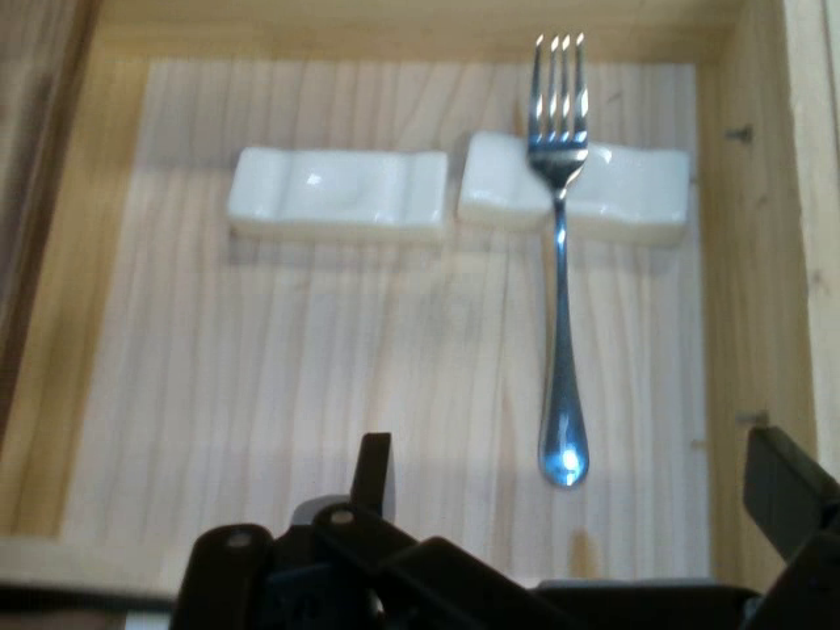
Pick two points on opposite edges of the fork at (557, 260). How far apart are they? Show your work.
Physical size ~ 21.7 cm
Opposite edges: (557, 37), (559, 485)
Size in the image = sqrt((559 - 557)**2 + (485 - 37)**2) = 448 px
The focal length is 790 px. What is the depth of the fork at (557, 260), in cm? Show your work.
Depth = focal length * physical size / size in the image = 790 * 21.7 / 448 = 38.3 cm
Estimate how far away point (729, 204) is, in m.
0.356
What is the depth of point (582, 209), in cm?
36.6
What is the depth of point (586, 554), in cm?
33.9
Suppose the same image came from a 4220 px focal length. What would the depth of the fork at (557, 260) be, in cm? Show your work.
Depth = focal length * physical size / size in the image = 4220 * 21.7 / 448 = 204.4 cm
